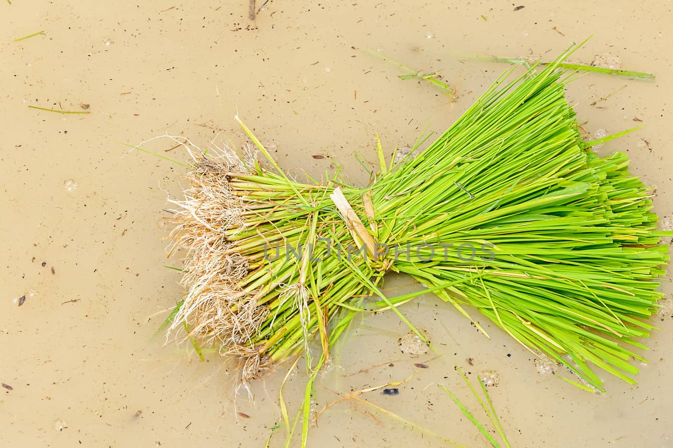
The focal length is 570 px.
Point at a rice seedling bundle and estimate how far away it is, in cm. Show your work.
Position in the image: (433, 230)
Endpoints: (188, 254), (655, 226)
Size in the image = √((655 − 188)² + (254 − 226)²) = 468 px
Physical size ≈ 33.0 cm
Depth = focal length × physical size / size in the image = 570 × 33.0 / 468 = 40.2 cm
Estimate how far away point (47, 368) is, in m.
0.440
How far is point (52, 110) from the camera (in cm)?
46.8
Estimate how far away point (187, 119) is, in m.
0.470
